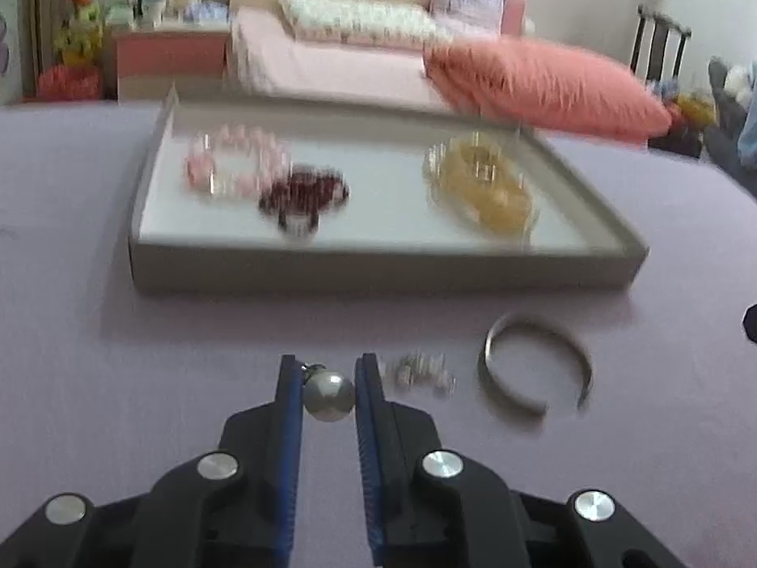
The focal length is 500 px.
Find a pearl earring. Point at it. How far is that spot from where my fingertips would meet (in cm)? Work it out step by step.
Where the fingertips would meet: pixel (328, 378), depth ≈ 13.1 cm
Pearl earring: pixel (328, 395), depth ≈ 11.4 cm
Ahead = object depth − fingertip depth = 11.4 − 13.1 = -1.7 cm
Right of the fingertips ≈ 0.0 cm
Down from the fingertips ≈ 0.0 cm
Straight-line distance = √(ahead² + right² + down²) = √((-1.7)² + 0.0² + 0.0²) = 1.7 cm
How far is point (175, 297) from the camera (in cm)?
24.6
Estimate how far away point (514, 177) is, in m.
0.36
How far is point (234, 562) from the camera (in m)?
0.06
